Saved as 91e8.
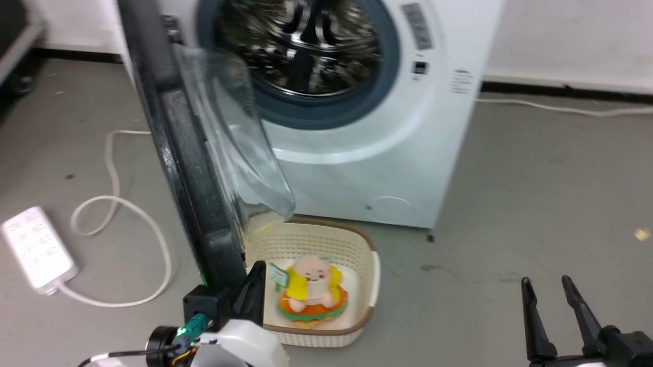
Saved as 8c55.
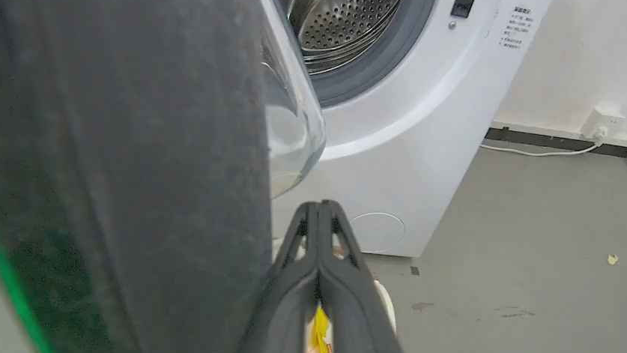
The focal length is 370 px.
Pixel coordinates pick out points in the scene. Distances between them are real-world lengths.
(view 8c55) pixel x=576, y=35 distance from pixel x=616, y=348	78 centimetres
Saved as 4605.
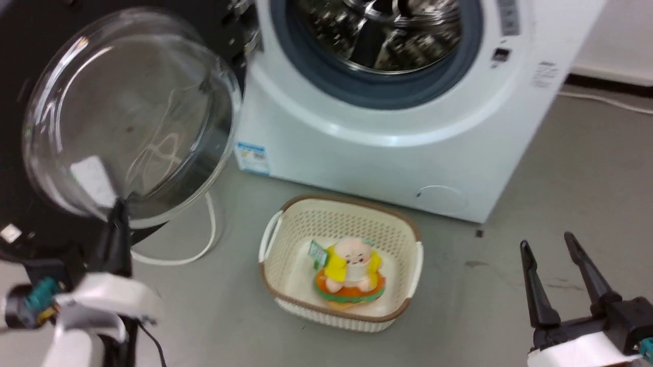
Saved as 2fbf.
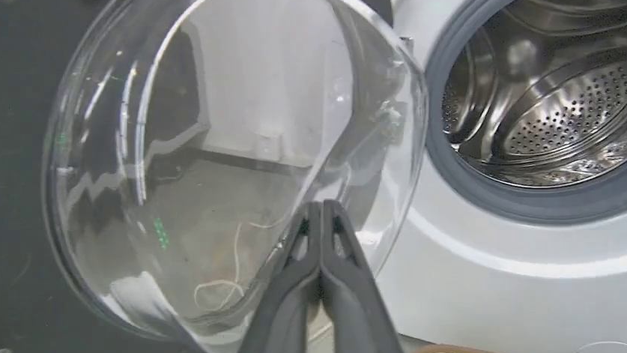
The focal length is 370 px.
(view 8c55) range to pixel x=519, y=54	45 centimetres
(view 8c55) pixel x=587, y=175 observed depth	107 centimetres
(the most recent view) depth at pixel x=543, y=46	70 centimetres
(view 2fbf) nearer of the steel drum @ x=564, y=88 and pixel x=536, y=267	Pixel x=536, y=267
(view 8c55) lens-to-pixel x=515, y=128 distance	113 centimetres
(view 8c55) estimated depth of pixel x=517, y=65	46 centimetres
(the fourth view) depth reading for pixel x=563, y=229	49 centimetres
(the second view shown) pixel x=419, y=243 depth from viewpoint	68 centimetres
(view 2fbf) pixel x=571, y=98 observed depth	71 centimetres
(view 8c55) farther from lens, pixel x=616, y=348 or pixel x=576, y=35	Pixel x=576, y=35
